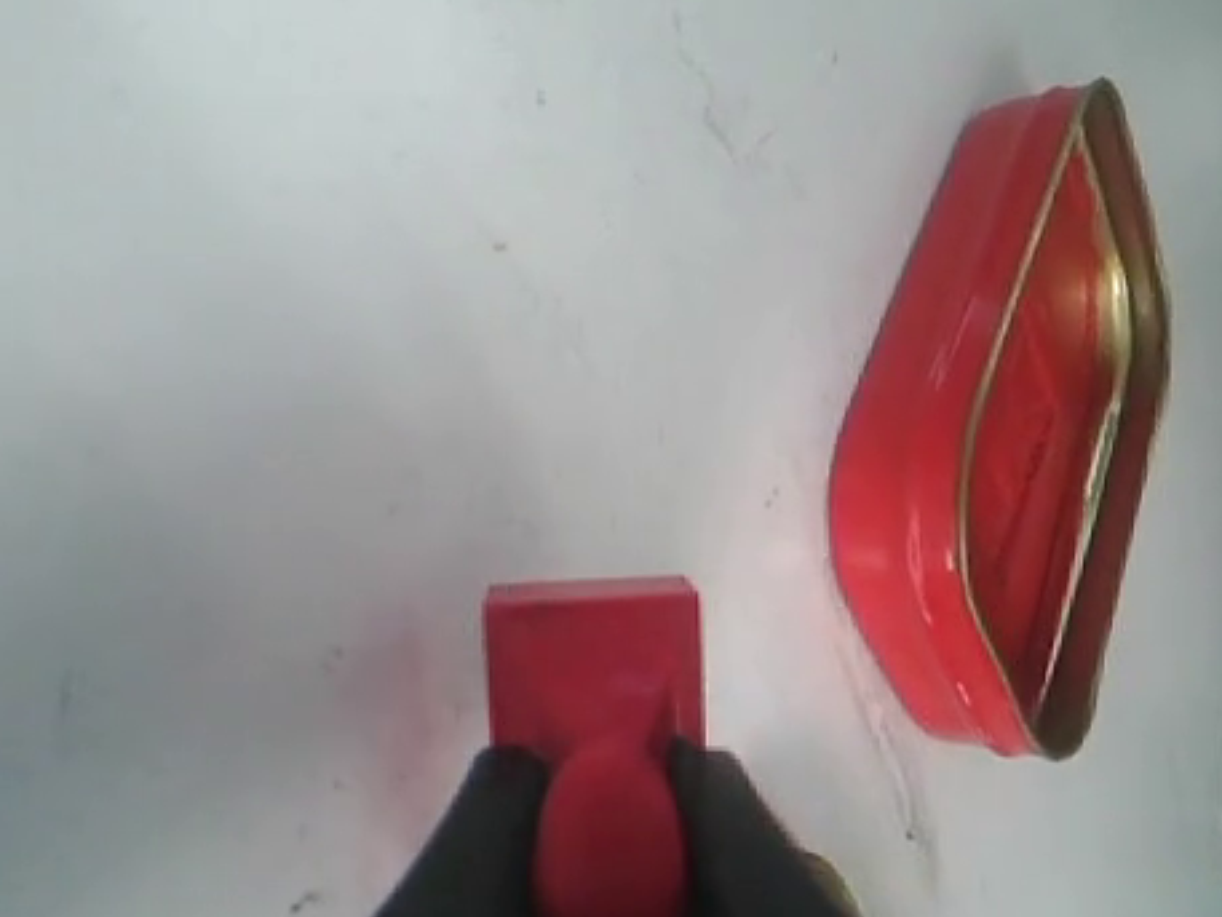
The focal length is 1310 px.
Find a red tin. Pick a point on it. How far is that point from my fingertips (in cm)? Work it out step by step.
Where the fingertips would meet: at (605, 844), depth ≈ 12.0 cm
Red tin: at (1033, 191), depth ≈ 23.8 cm
Ahead = object depth - fingertip depth = 23.8 - 12.0 = 11.8 cm
Right of the fingertips ≈ 7.9 cm
Down from the fingertips ≈ -8.6 cm
Distance = √(ahead² + right² + down²) = √(11.8² + 7.9² + (-8.6)²) = 16.6 cm
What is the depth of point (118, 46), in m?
0.115
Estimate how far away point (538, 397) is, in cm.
15.8
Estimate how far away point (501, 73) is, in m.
0.154
